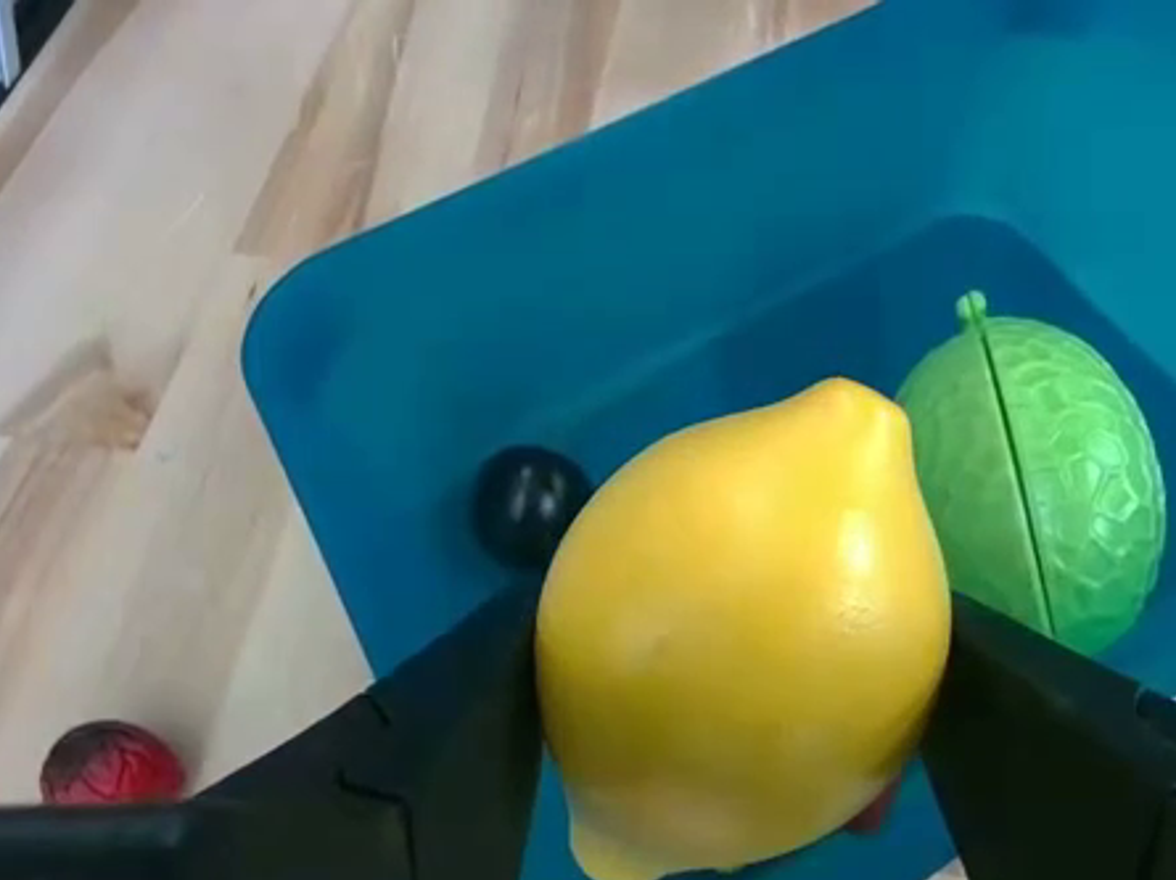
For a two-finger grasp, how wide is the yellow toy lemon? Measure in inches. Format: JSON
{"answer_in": 1.7}
